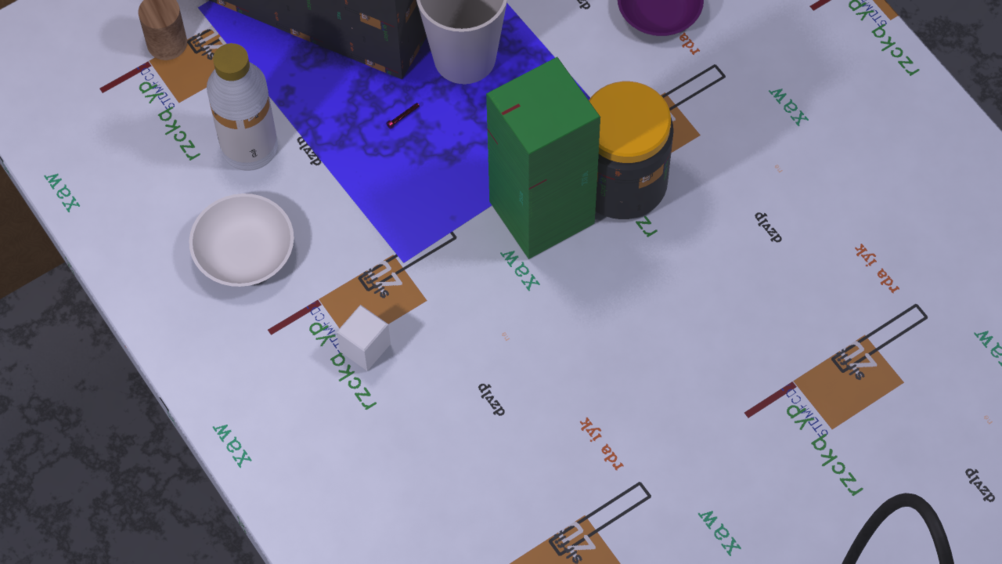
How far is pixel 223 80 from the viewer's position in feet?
6.586

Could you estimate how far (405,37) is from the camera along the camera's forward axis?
2.117 m

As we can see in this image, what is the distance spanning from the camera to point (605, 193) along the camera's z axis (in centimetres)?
205.3

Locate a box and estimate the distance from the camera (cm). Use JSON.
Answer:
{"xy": [542, 157], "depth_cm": 192.4}

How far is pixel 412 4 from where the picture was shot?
2.094 metres

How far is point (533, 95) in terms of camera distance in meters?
1.931

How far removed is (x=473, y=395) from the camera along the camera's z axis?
201.9 cm

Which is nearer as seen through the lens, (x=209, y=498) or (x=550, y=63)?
(x=550, y=63)

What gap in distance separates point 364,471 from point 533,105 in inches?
13.57

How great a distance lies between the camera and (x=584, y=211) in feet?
6.748

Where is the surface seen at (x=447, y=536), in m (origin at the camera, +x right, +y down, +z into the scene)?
(-0.045, 0.214, 1.962)

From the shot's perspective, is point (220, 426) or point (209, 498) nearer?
point (220, 426)

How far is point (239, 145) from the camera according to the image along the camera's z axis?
6.819ft

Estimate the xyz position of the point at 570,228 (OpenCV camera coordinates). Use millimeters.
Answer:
(61, -48, 2070)

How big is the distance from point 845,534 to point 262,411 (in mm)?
508

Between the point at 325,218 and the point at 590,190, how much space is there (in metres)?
0.247

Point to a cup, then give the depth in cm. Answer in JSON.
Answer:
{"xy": [466, 45], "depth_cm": 208.2}

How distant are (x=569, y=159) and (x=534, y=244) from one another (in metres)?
0.125

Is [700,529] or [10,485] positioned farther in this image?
[10,485]
